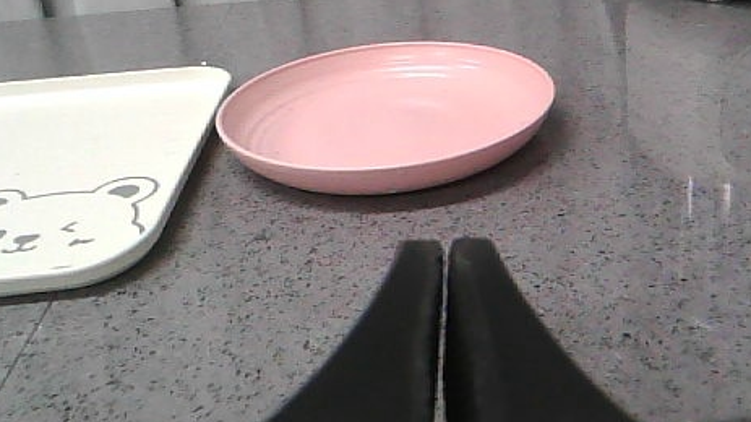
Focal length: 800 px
### What is the remaining forward travel for the fingers to reach the tray located at (60, 172)? Use cm. Round it.
Something like 32 centimetres.

### How far must I push the gripper forward so the fingertips line up with the pink plate? Use cm. Round it.
That'd be 36 centimetres.

### Tell me which way, left or right, the TCP should go for the tray located at (60, 172).
Going by the photo, left.

### How much lateral travel brings the tool tip in line with the pink plate? Use cm. Round it.
Maybe 3 centimetres left.

